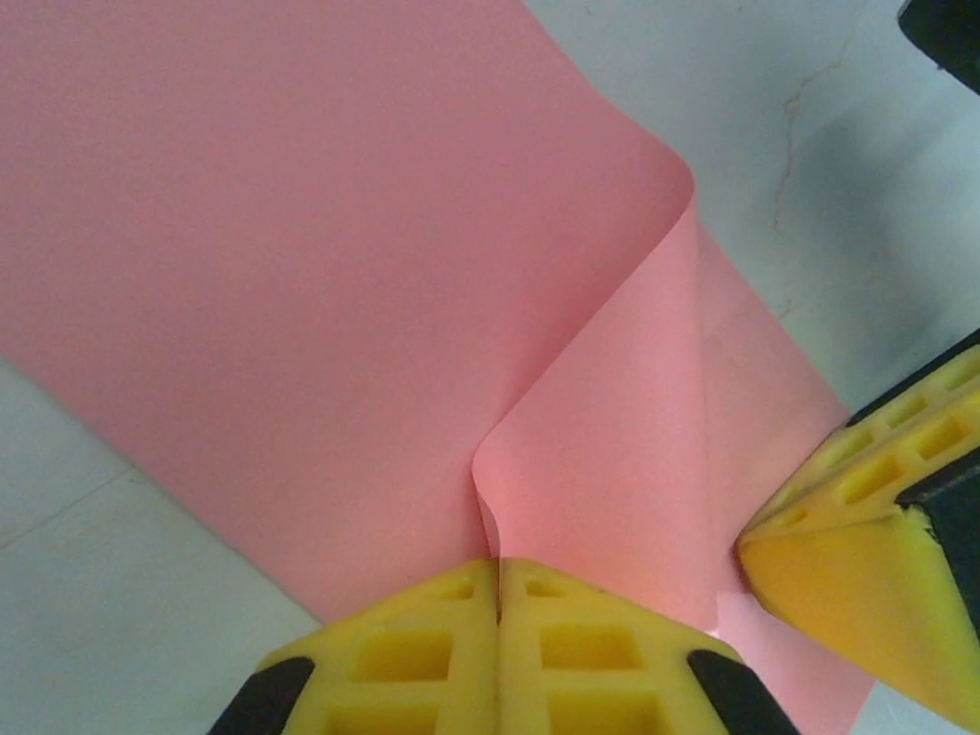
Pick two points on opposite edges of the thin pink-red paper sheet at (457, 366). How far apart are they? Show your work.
Physical size ~ 14.1 cm
Edge pixels: (19, 366), (810, 366)
Size in the image = 810 - 19 = 791 px
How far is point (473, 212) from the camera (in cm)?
10.3
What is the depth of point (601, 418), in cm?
10.8
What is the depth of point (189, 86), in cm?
8.8
